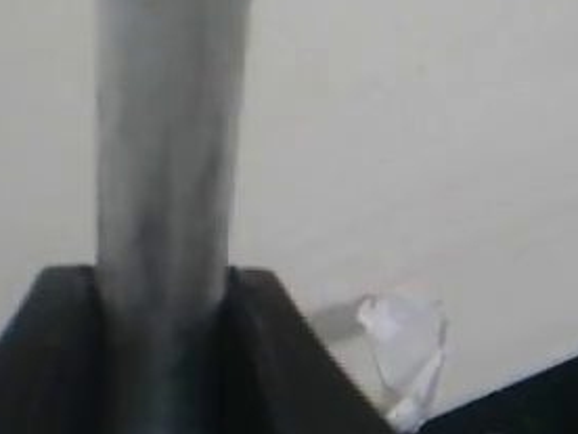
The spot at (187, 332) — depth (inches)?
The spot at (187, 332) sits about 4.1 in away.
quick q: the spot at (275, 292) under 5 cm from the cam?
No.
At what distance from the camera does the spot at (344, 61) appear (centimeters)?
Depth: 23.1 cm.
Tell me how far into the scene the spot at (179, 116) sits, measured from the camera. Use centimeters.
About 9.2 cm from the camera.
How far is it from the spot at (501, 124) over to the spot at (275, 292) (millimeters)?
Estimated: 142 mm.
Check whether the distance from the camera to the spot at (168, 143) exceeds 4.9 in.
No.
